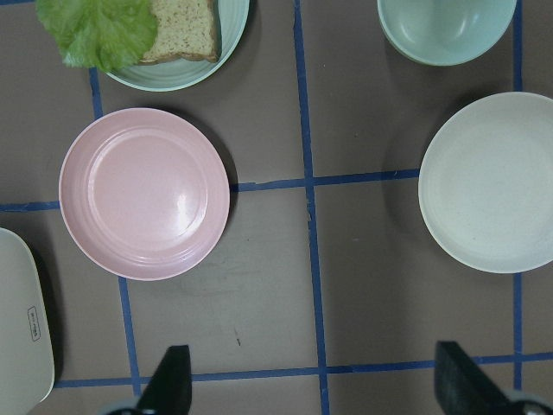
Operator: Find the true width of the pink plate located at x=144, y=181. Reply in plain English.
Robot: From the image, the width of the pink plate located at x=144, y=181 is estimated at 19.8 centimetres.
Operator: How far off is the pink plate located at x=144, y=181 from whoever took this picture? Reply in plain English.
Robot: The pink plate located at x=144, y=181 lies at roughly 48.2 centimetres from the camera.
